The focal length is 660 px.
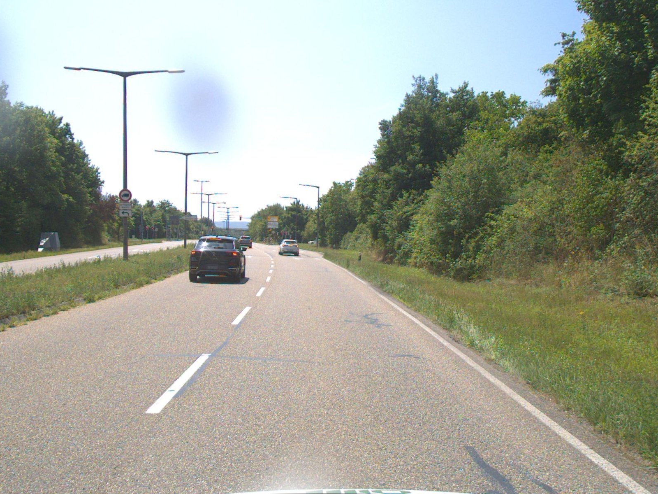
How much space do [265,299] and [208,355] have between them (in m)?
8.33

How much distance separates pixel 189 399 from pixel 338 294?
1342cm

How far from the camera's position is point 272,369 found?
8.02 meters

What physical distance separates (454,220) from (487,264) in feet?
9.40

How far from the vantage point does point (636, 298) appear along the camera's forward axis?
1617 cm

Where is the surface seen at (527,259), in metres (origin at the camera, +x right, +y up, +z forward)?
(7.03, -0.43, 23.58)

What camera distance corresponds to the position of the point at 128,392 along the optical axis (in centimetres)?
663

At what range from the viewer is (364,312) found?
15.0 metres

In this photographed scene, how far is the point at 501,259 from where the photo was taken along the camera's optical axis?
84.9ft

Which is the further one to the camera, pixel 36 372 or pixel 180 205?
pixel 180 205

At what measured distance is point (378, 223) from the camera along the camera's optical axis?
162 feet

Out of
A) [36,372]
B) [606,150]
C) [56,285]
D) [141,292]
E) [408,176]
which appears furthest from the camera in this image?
[408,176]

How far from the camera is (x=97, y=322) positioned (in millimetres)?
12143

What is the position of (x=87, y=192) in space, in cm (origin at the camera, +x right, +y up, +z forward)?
(-2615, 558, 7179)

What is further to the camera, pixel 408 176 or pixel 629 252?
pixel 408 176

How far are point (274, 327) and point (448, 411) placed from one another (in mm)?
6105

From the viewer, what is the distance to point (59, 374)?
7607mm

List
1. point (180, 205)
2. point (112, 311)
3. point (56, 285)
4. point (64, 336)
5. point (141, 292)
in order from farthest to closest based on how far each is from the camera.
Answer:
point (180, 205)
point (141, 292)
point (56, 285)
point (112, 311)
point (64, 336)

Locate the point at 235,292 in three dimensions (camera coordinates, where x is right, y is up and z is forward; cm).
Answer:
(-270, -125, 1908)

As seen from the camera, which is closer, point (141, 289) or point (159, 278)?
point (141, 289)

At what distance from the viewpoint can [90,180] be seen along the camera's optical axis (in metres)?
70.7

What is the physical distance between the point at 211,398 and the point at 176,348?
2.98 meters

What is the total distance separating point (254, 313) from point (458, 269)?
16.4 meters
